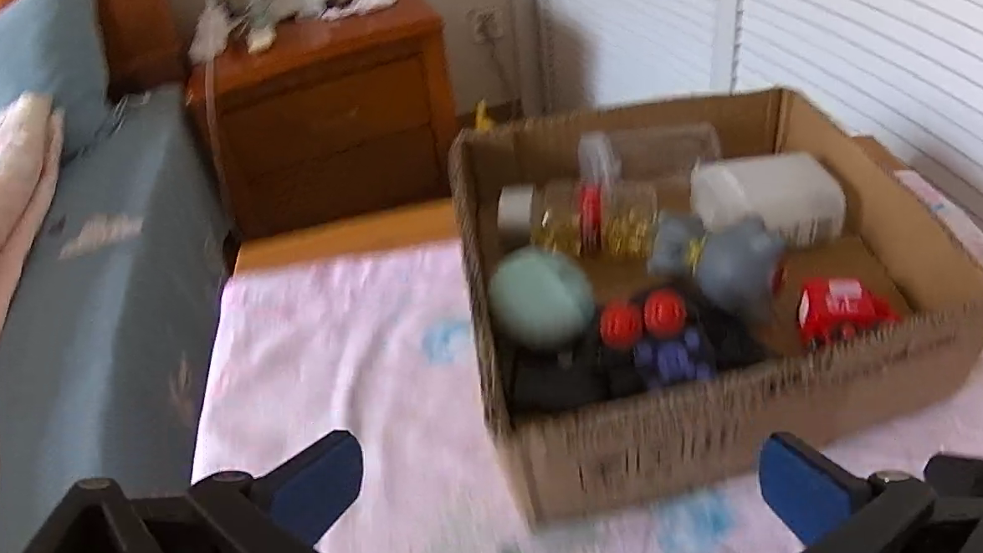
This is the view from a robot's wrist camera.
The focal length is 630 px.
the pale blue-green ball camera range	0.305 meters.
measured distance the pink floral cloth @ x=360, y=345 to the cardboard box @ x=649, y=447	0.197 meters.
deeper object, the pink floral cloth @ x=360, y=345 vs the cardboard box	The pink floral cloth.
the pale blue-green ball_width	0.055 meters.
